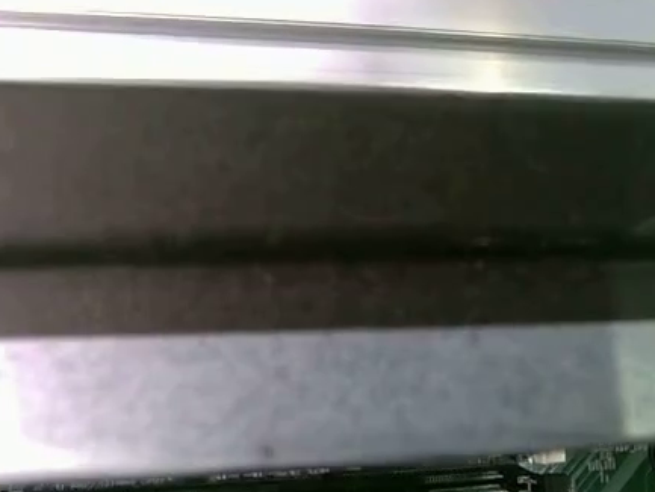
Q1. Let me know how far beyond the spot at (64, 432) the spot at (47, 32) sits along the viewing direction. Report lengths in mm.
A1. 179

Q2. I'm trying to figure out if the case wall at (368, 212) or the spot at (327, 80) is closer to the camera. Which?
A2. case wall at (368, 212)

Q3. Which of the spot at (353, 485) or the spot at (227, 280) is the shorter distance from the camera?
A3. spot at (227, 280)

Q4. The spot at (489, 259): more than 20 mm from the lens or not?
A4. yes

